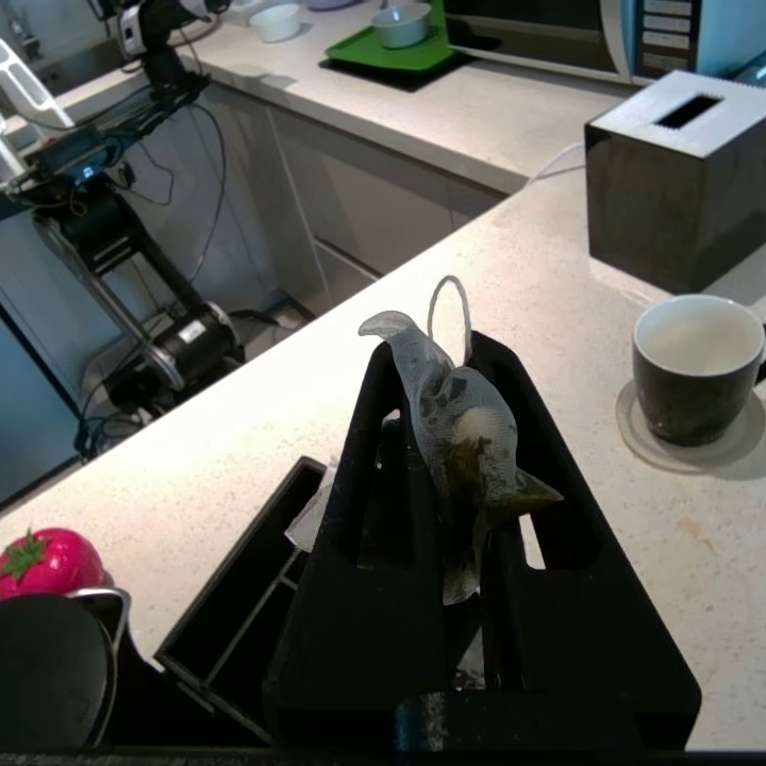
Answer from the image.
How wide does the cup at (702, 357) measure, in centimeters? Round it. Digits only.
10

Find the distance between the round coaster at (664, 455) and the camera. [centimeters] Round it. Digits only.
55

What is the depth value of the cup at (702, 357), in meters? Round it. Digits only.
0.50

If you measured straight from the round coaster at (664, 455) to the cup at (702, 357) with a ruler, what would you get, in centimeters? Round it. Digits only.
9

